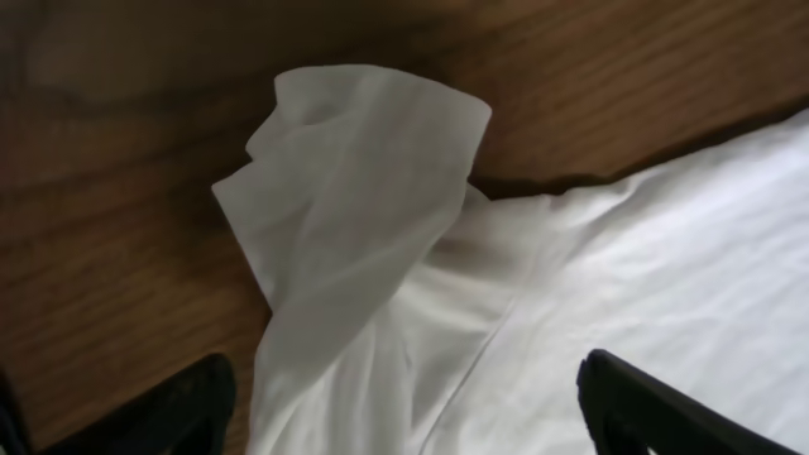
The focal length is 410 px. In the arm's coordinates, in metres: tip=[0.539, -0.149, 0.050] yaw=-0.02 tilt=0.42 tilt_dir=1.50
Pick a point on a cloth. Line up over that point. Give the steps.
Cloth: pixel (448, 295)
Spot straight below the gripper: (401, 315)
Gap right in the picture ≈ 0.017 m
Gap up in the picture ≈ 0.008 m
Picture right, in the arm's axes = (cos(yaw), sin(yaw)) = (cos(-0.02), sin(-0.02)) = (1.000, -0.020)
Picture up, in the arm's axes = (-sin(yaw), cos(yaw)) = (0.020, 1.000)
Move = gap right * picture right + gap up * picture up = 0.017 * (1.000, -0.020) + 0.008 * (0.020, 1.000) = (0.017, 0.008) m
Target = tip + move = (0.539, -0.149) + (0.017, 0.008) = (0.556, -0.141) m
Distance to move = sqrt(0.017^2 + 0.008^2) = 0.019 m
Lined up before moving (within 0.02 m)? 0.019 < 0.02, so yes
